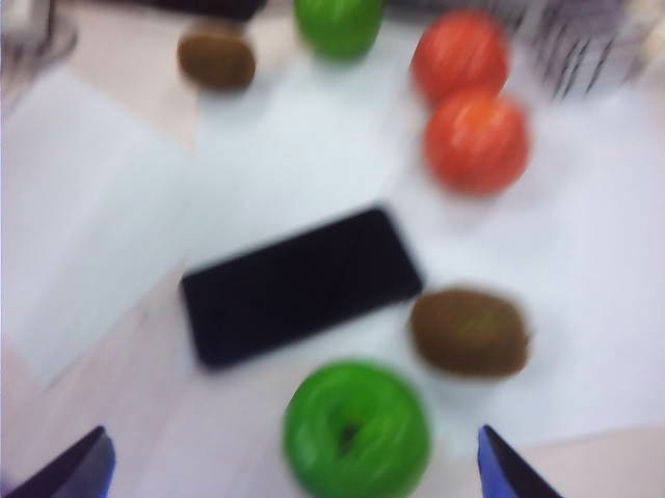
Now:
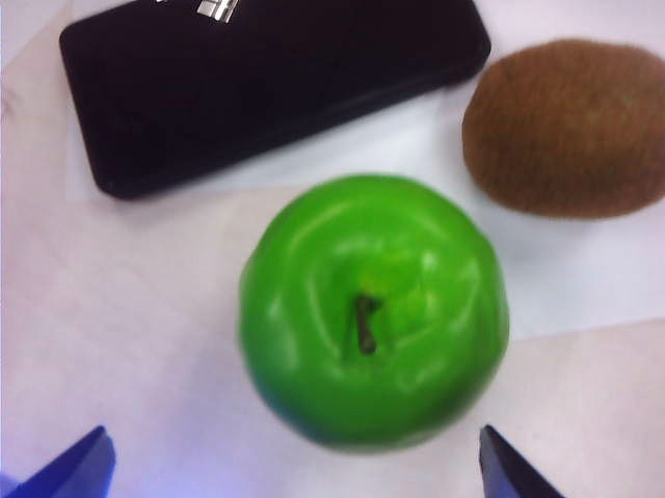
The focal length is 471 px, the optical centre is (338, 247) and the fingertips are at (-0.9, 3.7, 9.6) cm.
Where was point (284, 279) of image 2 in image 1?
[307, 415]
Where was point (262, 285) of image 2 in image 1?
[296, 419]
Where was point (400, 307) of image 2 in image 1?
[365, 432]
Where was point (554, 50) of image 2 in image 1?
[447, 295]
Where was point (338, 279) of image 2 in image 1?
[335, 415]
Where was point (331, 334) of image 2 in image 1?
[331, 444]
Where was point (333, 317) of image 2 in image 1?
[332, 435]
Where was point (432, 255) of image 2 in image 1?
[381, 405]
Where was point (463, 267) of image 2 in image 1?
[398, 411]
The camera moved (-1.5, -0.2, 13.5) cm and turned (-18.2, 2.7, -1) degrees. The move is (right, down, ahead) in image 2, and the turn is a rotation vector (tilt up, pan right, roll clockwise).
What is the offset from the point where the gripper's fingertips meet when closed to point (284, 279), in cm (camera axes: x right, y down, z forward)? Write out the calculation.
Match in image 1: (307, 415)
Lens distortion: small
With the camera's turn undone = (307, 415) rotated by (18.2, -2.7, 1) degrees = (285, 258)
Shift in y = 258 - 279 = -21 px
Pixels from centre = 258 - 247 = 11 px
Depth = (focal length * move down - pixels from centre * move ahead) / shift = (471 * (-0.2) - 11 * 13.5) / (-21) = (-94.2 - 148.5) / (-21) = -242.7 / (-21) = 11.6 cm
Right of the camera = (x - centre x) * depth / focal length = (284 - 338) * 11.6 / 471 = -1.3 cm
Down from the camera = (y - centre y) * depth / focal length = (279 - 247) * 11.6 / 471 = 0.8 cm
Offset = (right, down, depth) - fingertips = (-1.3, 0.8, 11.6) - (-0.9, 3.7, 9.6) = (-0.4, -2.9, 2.0) cm
Between the fingers? no
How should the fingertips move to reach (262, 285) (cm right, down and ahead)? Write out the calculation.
Match in image 1: (296, 419)
Lens distortion: small, but there's too little parallax to triangulate reliably
Estimated depth: about 12.4 cm
Right of the camera = (x - centre x) * depth / focal length = (262 - 338) * 12.4 / 471 = -2.0 cm
Down from the camera = (y - centre y) * depth / focal length = (285 - 247) * 12.4 / 471 = 1.0 cm
Offset = (right, down, depth) - fingertips = (-2.0, 1.0, 12.4) - (-0.9, 3.7, 9.6) = (-1.1, -2.7, 2.8) cm
Between the fingers? no
